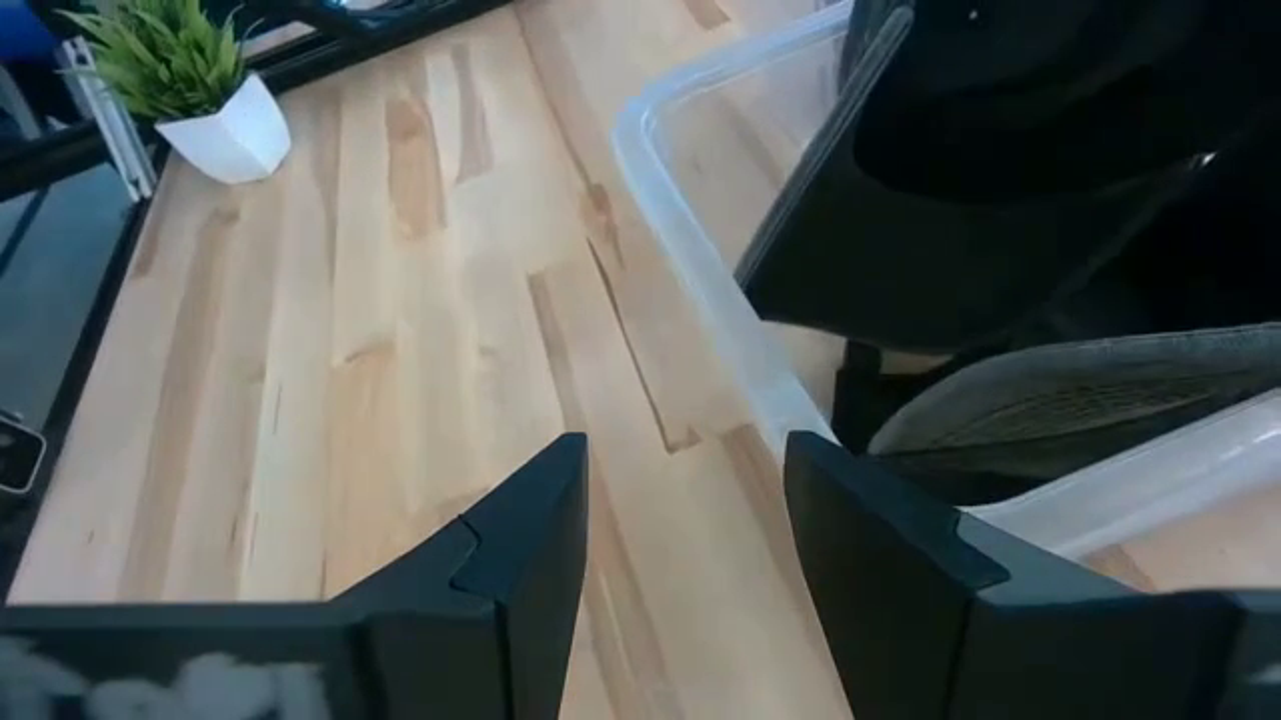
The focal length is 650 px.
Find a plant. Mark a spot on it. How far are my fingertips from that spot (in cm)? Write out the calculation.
Where the fingertips would meet: at (697, 472), depth: about 10.9 cm
Plant: at (167, 57), depth: about 48.6 cm
Ahead = object depth - fingertip depth = 48.6 - 10.9 = 37.7 cm
Right of the fingertips: about -36.3 cm
Down from the fingertips: about -24.9 cm
Distance = sqrt(ahead^2 + right^2 + down^2) = sqrt(37.7^2 + (-36.3)^2 + (-24.9)^2) = 58.0 cm
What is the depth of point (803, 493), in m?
0.10
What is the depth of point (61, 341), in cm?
48.7
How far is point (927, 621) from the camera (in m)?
0.06
